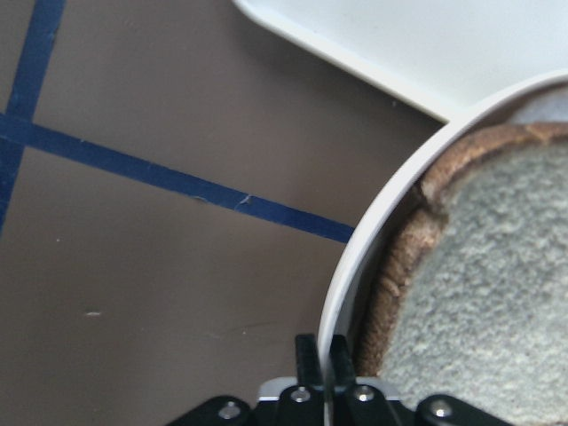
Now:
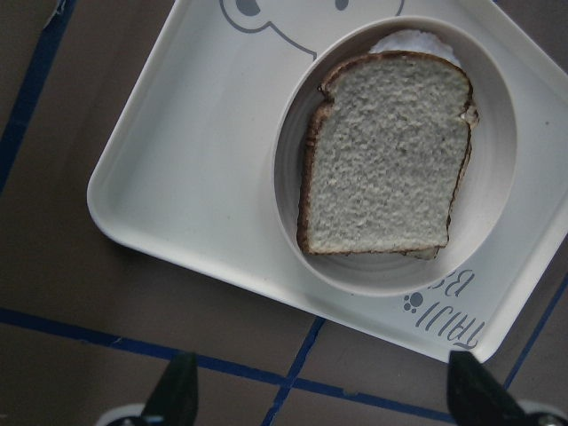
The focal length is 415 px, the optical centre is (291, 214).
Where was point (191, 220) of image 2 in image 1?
out of view
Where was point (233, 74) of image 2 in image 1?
out of view
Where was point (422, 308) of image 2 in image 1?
out of view
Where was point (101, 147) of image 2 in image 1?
out of view
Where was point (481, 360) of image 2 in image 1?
out of view
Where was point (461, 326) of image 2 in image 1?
out of view
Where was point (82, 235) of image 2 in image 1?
out of view
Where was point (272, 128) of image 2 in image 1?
out of view
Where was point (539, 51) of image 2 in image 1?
out of view
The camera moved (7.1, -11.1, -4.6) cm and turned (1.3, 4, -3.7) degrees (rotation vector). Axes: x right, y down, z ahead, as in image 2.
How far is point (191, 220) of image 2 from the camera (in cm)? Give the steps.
Same point in image 1: out of view, so can't triangulate
Depth ≈ 25.0 cm
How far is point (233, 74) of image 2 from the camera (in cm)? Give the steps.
Same point in image 1: out of view, so can't triangulate
Depth ≈ 22.9 cm
